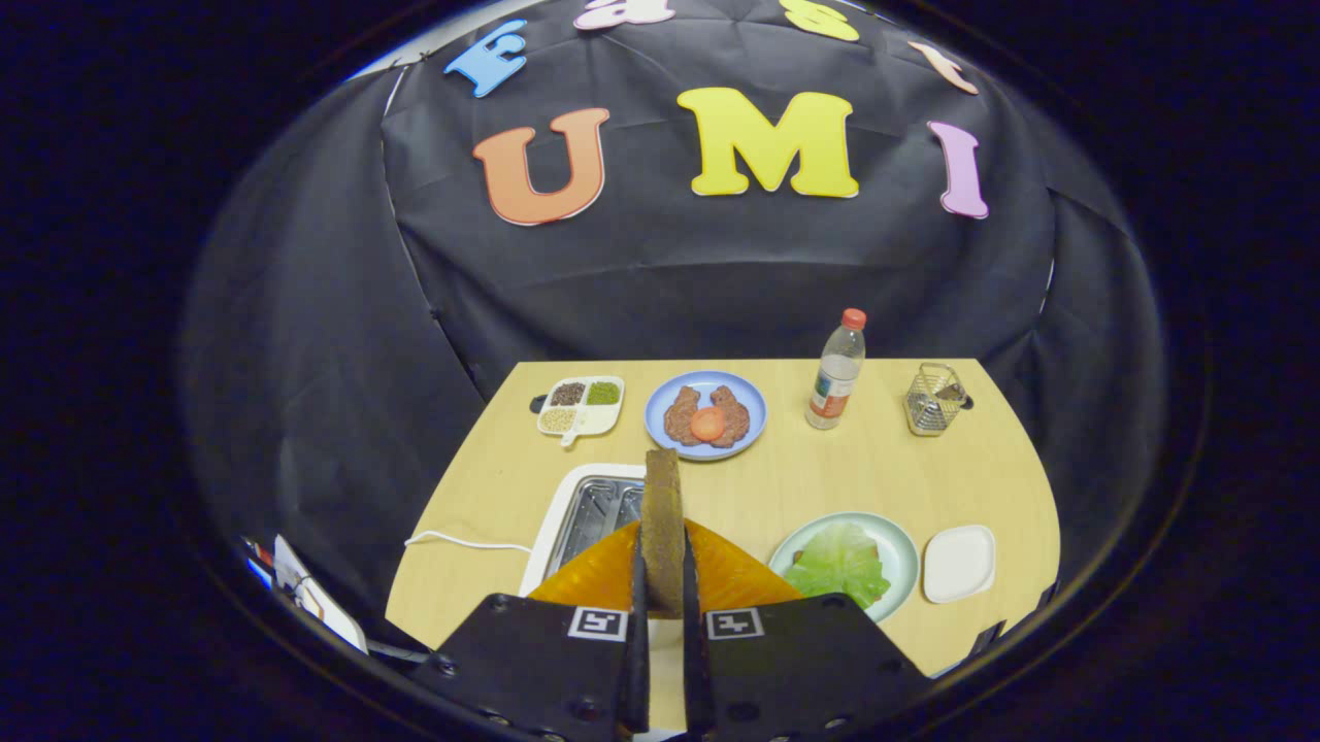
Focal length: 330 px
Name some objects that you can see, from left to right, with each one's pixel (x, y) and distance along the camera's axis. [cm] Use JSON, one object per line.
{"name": "colorful foam letter", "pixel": [512, 195], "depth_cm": 54.2}
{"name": "white divided tray", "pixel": [589, 419], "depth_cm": 54.7}
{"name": "brown meat piece", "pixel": [678, 418], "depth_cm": 53.6}
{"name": "blue plate", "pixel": [704, 382], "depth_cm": 60.8}
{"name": "tomato slice", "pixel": [707, 424], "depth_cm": 51.2}
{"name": "brown meat piece", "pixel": [736, 414], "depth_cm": 53.4}
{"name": "green lettuce", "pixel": [840, 557], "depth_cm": 30.1}
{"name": "plastic bottle", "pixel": [844, 352], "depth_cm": 40.9}
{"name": "light green plate", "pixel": [897, 553], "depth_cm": 29.0}
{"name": "metal wire basket", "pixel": [935, 395], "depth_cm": 39.6}

